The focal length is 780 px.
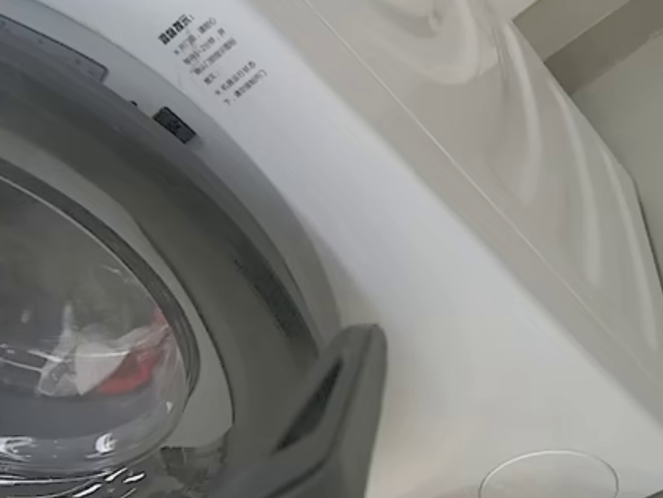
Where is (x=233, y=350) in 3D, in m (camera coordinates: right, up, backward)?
(-0.051, -0.056, -0.456)

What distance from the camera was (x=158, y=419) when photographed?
587mm

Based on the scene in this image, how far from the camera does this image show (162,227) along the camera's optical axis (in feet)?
1.344

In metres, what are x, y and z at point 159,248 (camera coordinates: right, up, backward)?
(-0.083, 0.001, -0.422)

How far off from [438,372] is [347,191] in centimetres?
14.9

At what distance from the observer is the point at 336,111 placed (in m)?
0.399

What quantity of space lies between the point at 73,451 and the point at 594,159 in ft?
1.659

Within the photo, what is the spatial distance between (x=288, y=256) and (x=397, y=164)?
0.076m

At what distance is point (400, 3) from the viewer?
0.525m

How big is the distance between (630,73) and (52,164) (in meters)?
0.840

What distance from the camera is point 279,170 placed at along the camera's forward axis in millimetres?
426

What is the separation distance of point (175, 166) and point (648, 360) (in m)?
0.372

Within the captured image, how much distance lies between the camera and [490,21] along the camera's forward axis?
67.7 centimetres

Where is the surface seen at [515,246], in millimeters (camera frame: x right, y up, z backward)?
(113, 1, -466)

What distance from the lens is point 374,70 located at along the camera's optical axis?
43.8 cm

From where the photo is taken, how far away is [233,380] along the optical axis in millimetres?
473

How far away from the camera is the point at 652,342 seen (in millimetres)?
578
